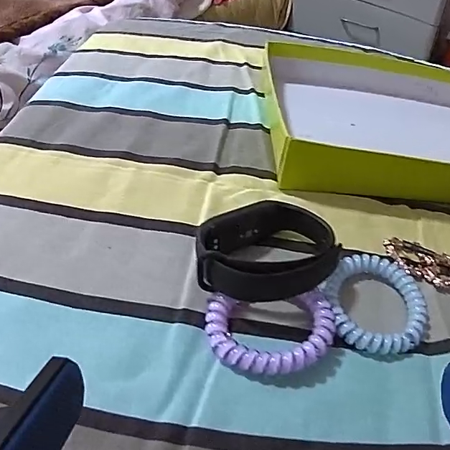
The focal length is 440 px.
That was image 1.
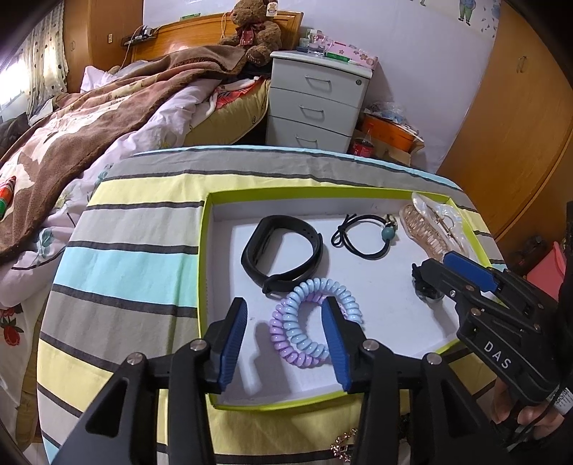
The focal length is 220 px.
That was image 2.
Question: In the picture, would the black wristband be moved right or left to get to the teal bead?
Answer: right

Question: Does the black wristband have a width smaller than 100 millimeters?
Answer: yes

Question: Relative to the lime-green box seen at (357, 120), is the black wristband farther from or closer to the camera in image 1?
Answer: closer

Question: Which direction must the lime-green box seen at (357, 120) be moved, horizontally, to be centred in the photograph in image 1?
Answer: left

